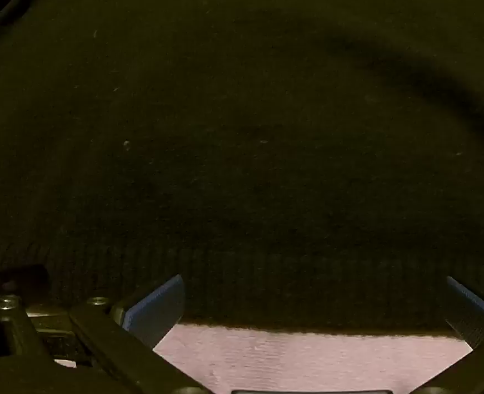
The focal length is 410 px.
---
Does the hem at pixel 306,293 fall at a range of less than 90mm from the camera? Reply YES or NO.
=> NO
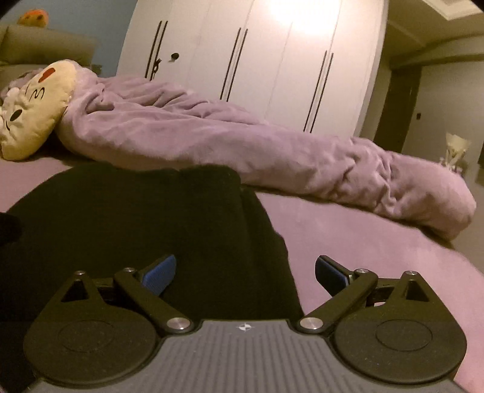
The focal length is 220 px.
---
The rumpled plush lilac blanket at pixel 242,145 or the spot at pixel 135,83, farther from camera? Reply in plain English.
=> The spot at pixel 135,83, I'd say.
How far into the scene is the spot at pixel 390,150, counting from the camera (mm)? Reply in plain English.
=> Approximately 2747mm.
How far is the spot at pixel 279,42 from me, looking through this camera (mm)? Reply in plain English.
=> About 1644mm.
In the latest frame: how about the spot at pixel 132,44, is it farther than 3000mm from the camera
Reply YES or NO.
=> NO
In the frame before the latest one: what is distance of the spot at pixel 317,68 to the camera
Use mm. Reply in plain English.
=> Its depth is about 269mm.
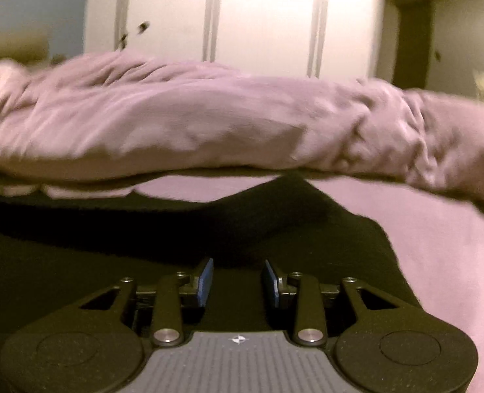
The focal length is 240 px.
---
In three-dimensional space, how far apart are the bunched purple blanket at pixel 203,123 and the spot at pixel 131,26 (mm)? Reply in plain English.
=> I get 2107mm.
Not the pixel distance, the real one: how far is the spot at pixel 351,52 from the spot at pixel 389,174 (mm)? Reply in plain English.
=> That's roughly 1704mm.
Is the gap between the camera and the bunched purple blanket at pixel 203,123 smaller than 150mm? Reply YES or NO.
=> NO
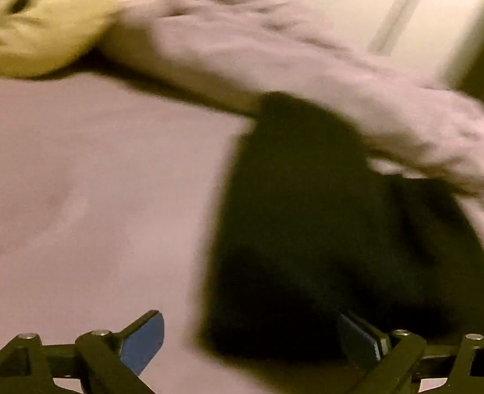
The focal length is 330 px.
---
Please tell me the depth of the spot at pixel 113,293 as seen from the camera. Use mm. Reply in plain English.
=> Around 207mm.
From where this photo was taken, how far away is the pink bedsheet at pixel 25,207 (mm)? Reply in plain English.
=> 234mm, roughly.
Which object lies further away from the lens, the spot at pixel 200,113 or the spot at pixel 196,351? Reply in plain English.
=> The spot at pixel 200,113 lies farther out.
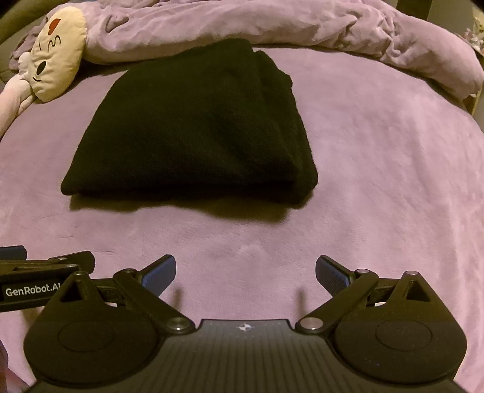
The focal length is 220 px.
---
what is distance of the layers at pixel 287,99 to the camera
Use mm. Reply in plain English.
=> About 252mm from the camera.
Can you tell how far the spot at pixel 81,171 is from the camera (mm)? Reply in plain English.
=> It's roughly 207mm from the lens.
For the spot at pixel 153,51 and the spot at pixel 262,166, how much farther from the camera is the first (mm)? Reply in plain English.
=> The gap is 216mm.
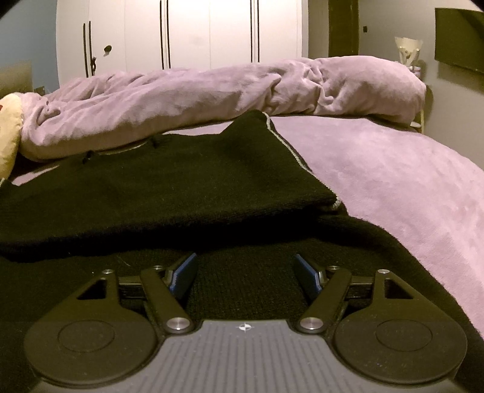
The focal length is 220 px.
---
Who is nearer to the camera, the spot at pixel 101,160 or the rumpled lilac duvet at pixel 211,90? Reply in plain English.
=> The closer one is the spot at pixel 101,160.
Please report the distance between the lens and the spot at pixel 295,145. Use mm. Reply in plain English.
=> Depth: 354mm.
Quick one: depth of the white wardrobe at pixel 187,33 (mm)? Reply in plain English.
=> The white wardrobe at pixel 187,33 sits about 1543mm away.
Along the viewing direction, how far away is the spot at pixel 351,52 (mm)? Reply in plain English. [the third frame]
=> I'd say 1511mm.
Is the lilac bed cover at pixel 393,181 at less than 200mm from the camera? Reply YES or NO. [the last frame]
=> NO
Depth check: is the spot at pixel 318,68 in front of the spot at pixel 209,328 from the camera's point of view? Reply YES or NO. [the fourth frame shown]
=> NO
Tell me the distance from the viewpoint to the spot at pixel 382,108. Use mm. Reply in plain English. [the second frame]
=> 3014mm or so.
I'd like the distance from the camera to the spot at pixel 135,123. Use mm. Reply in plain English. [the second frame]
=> Somewhere near 398mm.
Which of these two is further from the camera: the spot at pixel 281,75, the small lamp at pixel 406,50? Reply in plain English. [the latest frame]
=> The small lamp at pixel 406,50 is further.
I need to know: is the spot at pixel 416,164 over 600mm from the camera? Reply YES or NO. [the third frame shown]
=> NO
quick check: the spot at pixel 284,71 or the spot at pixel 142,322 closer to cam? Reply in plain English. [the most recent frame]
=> That would be the spot at pixel 142,322.
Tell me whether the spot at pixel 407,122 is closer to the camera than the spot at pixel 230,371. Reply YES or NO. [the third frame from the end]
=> NO
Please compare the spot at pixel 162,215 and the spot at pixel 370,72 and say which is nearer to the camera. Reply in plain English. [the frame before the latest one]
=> the spot at pixel 162,215
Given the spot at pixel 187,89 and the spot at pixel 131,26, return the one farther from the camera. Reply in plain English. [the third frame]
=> The spot at pixel 131,26 is farther.
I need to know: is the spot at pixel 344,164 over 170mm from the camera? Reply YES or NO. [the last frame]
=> YES
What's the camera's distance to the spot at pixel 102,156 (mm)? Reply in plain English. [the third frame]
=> It's 272mm away.
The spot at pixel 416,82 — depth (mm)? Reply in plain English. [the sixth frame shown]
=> Looks like 423mm.
